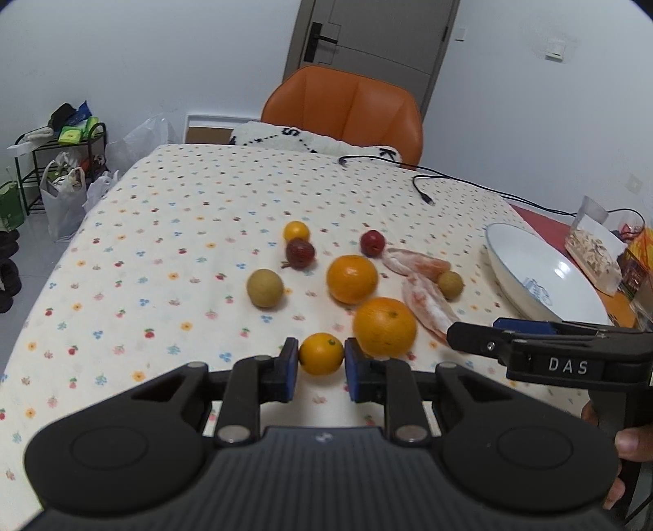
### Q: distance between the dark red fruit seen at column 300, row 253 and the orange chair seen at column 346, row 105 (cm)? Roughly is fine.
Approximately 78 centimetres

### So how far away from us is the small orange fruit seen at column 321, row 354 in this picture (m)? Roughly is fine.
Approximately 0.14 metres

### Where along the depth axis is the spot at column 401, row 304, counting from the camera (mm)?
Approximately 193 millimetres

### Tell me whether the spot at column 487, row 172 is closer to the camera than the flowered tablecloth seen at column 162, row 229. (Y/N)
N

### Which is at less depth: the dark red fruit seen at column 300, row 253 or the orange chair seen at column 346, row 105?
The dark red fruit

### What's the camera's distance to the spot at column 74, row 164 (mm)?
Approximately 1114 millimetres

